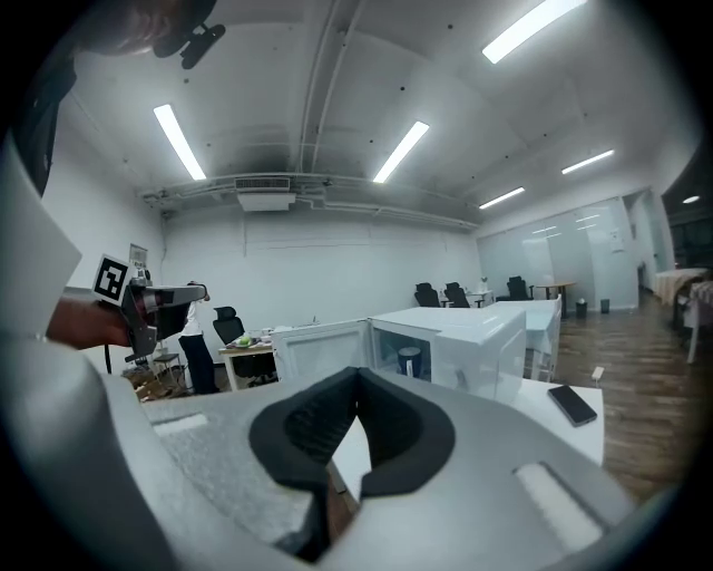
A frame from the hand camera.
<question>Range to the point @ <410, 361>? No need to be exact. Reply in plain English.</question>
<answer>Relative to the camera, the point @ <410, 361> sits at a depth of 0.5 meters.</answer>
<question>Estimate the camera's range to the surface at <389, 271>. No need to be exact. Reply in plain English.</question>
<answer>The camera is separated from the surface at <389, 271> by 4.0 meters.</answer>
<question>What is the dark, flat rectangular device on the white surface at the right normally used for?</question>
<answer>It looks like a smartphone, which is normally used for calls, messages and apps.</answer>
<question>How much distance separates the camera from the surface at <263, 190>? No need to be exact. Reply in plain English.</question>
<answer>From where the picture was taken, the surface at <263, 190> is about 2.4 meters away.</answer>
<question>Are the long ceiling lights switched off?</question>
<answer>No, they are on.</answer>
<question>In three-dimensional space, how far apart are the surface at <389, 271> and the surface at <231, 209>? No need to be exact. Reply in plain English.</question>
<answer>The straight-line distance between the surface at <389, 271> and the surface at <231, 209> is 3.8 meters.</answer>
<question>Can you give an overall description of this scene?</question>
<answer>This is a fisheye view of a bright indoor room with white walls, long ceiling lights and dark wooden flooring. A gripper with black fingertips fills the foreground, in front of a white box-shaped appliance with its door open. Black office chairs, tables and a person in dark trousers can be seen in the background.</answer>
